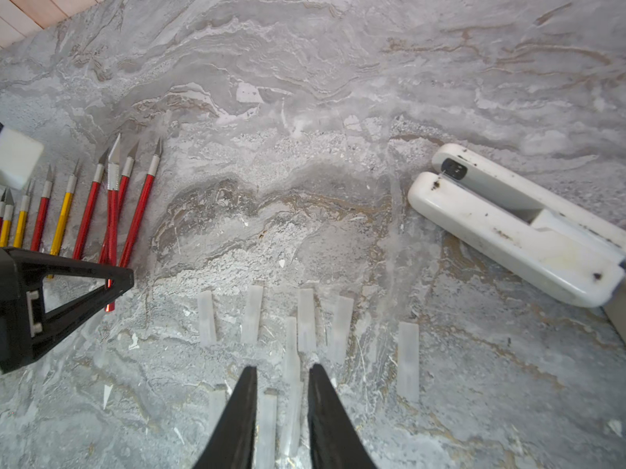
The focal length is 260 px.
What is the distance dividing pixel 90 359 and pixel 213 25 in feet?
1.192

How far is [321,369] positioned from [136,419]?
0.228 meters

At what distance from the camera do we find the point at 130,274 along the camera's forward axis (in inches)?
8.23

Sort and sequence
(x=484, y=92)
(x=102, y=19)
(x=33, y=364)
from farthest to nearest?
(x=102, y=19) > (x=33, y=364) > (x=484, y=92)

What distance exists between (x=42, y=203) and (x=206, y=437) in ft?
1.084

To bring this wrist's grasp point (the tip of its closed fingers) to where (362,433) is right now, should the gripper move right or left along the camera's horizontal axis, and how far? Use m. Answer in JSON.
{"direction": "right", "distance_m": 0.022}

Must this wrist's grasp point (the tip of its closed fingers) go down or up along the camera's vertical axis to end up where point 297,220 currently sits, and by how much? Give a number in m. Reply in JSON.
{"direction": "up", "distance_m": 0.061}

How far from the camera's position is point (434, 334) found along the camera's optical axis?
18.1 cm

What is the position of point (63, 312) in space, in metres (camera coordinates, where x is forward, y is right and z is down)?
(0.163, -0.172, 0.050)

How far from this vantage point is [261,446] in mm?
188

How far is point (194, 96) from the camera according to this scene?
0.276 meters

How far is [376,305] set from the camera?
19.2 centimetres

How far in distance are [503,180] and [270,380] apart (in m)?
0.197

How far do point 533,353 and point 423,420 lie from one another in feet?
0.242

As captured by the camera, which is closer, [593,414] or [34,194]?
[593,414]

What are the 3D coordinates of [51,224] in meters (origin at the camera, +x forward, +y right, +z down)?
(0.292, -0.325, -0.012)

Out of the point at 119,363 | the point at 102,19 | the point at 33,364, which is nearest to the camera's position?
the point at 119,363

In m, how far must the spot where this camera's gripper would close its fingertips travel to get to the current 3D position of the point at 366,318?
0.107

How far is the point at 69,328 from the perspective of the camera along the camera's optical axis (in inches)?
6.52

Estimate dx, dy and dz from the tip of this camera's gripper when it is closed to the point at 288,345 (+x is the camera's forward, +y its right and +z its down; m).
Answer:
(0.103, -0.009, 0.029)

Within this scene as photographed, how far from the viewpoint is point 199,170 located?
254mm

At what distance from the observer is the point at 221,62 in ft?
0.908

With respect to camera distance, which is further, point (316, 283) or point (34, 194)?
point (34, 194)

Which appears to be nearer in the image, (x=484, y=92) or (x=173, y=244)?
(x=484, y=92)

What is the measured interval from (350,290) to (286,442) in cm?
11.0

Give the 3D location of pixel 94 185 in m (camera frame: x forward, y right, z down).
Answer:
(0.278, -0.254, -0.054)

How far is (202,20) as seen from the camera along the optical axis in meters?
0.299
